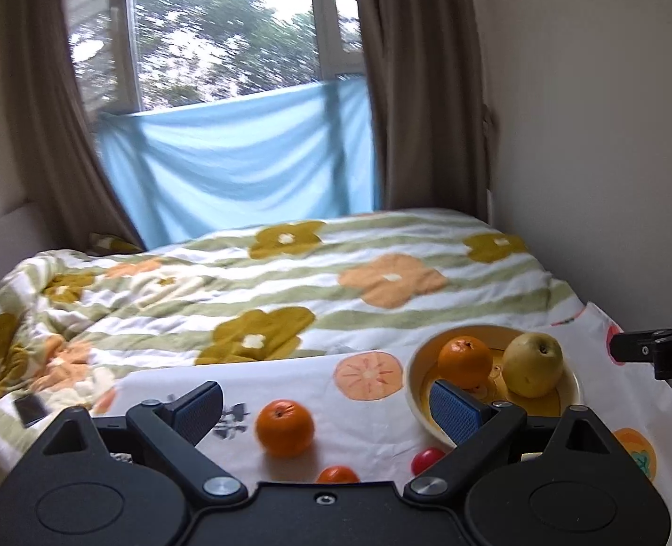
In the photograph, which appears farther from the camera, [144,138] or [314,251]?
[144,138]

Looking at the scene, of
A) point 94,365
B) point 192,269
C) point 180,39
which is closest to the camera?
point 94,365

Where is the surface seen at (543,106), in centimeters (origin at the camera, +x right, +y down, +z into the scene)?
(71.0, -59.2, 95.6)

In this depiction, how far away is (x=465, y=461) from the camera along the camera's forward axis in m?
0.067

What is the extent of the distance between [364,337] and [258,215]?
1.088m

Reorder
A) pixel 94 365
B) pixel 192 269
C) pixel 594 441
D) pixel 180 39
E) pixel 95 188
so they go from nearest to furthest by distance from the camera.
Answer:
pixel 594 441 < pixel 94 365 < pixel 192 269 < pixel 180 39 < pixel 95 188

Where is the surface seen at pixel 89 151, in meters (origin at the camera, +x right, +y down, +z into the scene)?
(-1.147, -0.607, 1.282)

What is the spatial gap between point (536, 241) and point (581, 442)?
132.0cm

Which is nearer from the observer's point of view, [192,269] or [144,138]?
[192,269]

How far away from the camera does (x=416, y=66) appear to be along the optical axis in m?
1.243

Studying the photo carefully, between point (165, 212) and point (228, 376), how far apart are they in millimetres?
1427

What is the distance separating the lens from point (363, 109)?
1.510m

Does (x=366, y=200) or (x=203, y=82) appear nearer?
(x=203, y=82)

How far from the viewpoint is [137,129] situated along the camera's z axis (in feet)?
4.544

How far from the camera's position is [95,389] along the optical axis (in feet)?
2.190

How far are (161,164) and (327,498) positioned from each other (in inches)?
68.69

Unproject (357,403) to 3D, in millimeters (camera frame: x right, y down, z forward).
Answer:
(24, 142, 364)

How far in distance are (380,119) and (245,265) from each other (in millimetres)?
866

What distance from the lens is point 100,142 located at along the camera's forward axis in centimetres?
136.3

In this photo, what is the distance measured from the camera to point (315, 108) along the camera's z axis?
1488 millimetres

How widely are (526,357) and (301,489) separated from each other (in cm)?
32.8

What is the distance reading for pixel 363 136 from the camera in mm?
1569

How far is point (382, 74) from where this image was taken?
4.293 ft
